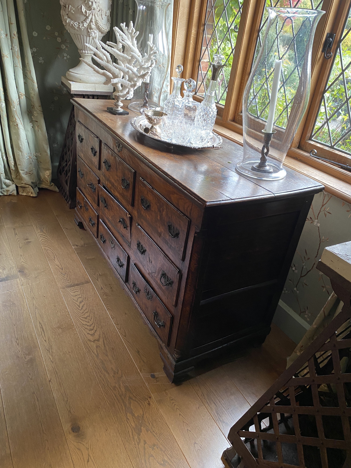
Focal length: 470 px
**Question:** Distance of point (234, 75) from the lens? (in centimeters) Leave out the unit.
**Answer:** 251

**Question:** For this photo, is the white coral sculpture @ (125, 63) or the tall glass vase @ (277, 91) closer to the camera?
**Answer:** tall glass vase

**Question:** For this image, determine the depth of the crystal decanter @ (207, 106). (in centimeters) Leave out the unit.
**Answer:** 189

**Question:** Give me the range from the camera to the white candle @ (274, 95). (in centimeters) Leave out the unit.
**Answer:** 164

**Question:** Could you check which is nearer to the camera, the silver tray @ (157, 136) or point (273, 134)?
**Answer:** point (273, 134)

**Question:** I'd like the distance from the camera to point (142, 58). (in centimeters) Leave out the unit.
**Answer:** 226

**Question:** How much distance separates the camera from point (191, 144)? (in centimeters) Leave out the unit.
**Answer:** 194

